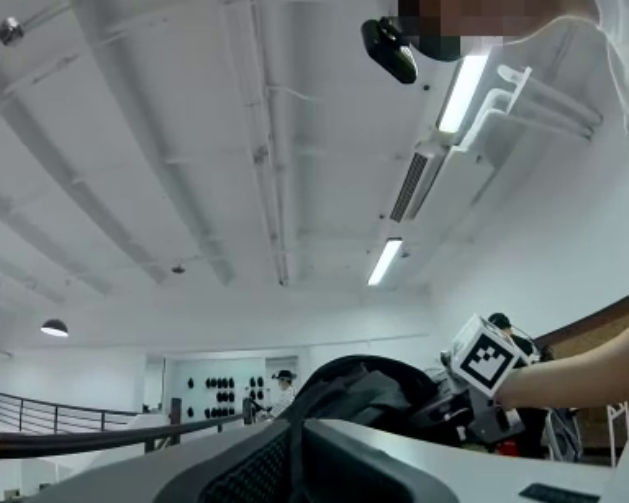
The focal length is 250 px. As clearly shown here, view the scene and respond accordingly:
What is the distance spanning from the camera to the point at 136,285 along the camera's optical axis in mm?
4491

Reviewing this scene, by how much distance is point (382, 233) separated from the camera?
3801mm

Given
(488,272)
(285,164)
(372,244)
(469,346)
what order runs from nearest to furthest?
(469,346), (285,164), (488,272), (372,244)

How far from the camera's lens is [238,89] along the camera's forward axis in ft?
6.07

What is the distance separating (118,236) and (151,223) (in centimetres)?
72.4

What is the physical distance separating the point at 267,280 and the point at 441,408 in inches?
187.11

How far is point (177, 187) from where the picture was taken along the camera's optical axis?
2.85 m

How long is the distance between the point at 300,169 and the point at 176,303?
3.81 m

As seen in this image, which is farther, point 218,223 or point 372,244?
point 372,244

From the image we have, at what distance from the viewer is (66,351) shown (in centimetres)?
385.0

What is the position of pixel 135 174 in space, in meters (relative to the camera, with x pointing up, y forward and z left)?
(1.017, 2.565, 2.111)

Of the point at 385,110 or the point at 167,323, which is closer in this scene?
the point at 385,110

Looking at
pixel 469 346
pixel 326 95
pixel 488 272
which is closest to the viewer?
pixel 469 346

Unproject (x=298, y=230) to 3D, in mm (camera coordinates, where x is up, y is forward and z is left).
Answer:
(316, 3649, 224)

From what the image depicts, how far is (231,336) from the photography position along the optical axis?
428.5 cm

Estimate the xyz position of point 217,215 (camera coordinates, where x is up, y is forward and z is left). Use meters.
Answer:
(0.534, 3.327, 1.341)

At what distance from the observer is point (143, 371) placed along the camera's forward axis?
3.97 metres

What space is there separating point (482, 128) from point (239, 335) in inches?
177.60

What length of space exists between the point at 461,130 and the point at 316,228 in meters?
2.26

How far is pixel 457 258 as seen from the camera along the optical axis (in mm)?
3873

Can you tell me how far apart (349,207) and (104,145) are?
303.3 centimetres

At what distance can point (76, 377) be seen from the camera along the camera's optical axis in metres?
3.60

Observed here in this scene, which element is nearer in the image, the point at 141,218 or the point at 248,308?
the point at 141,218
